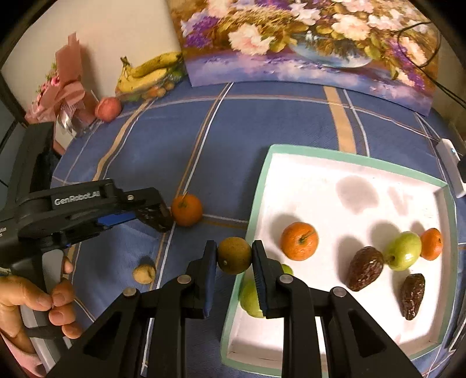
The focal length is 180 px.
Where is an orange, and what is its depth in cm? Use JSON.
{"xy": [300, 238], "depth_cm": 14.2}
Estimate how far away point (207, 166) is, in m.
0.233
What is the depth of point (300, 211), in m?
0.180
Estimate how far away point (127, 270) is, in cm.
19.2
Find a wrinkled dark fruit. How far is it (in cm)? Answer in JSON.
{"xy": [366, 265], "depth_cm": 11.6}
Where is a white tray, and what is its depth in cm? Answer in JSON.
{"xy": [358, 201], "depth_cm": 16.8}
